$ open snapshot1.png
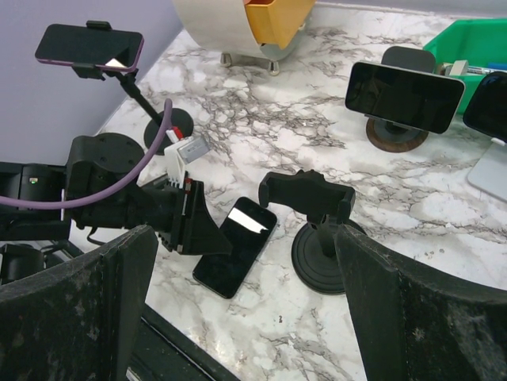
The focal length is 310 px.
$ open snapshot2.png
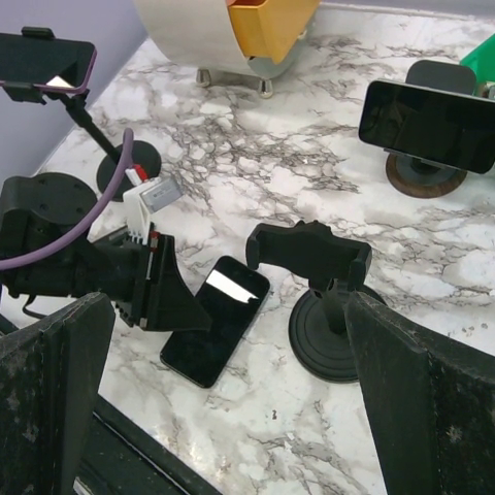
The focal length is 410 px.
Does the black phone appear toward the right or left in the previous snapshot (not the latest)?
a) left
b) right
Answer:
a
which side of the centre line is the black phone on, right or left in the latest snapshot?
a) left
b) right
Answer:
a
